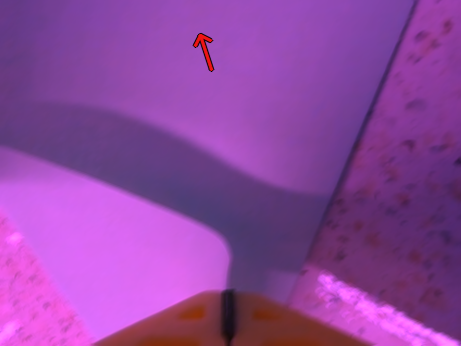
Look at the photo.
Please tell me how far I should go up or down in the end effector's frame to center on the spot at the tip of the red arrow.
2.1in up
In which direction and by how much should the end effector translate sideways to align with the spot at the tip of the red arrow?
0.3in left
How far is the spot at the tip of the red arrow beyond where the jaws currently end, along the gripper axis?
1.4in
